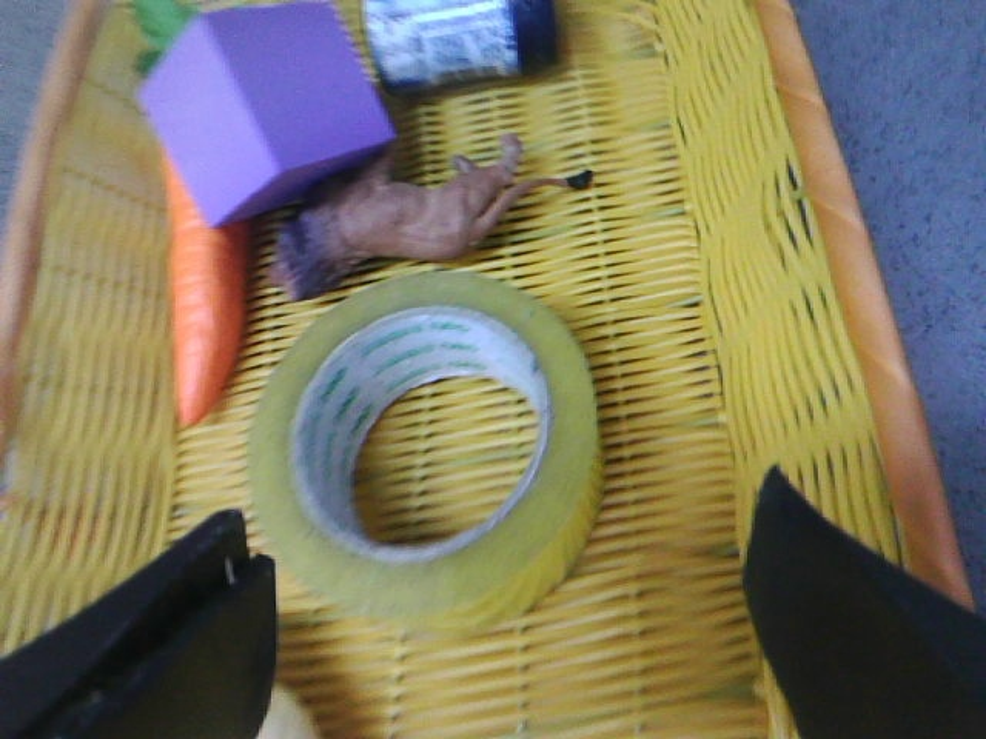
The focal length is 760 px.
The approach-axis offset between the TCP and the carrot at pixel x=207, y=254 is 202 millimetres.
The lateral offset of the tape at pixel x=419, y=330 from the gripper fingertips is 28 millimetres left.
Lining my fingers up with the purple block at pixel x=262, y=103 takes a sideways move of 83 millimetres left.
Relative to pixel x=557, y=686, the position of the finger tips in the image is higher.
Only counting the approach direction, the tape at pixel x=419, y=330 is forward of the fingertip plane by 151 millimetres.
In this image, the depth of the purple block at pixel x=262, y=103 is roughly 267 millimetres.
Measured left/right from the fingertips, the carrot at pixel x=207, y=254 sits 117 millimetres left.
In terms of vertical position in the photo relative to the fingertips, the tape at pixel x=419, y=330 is further up.
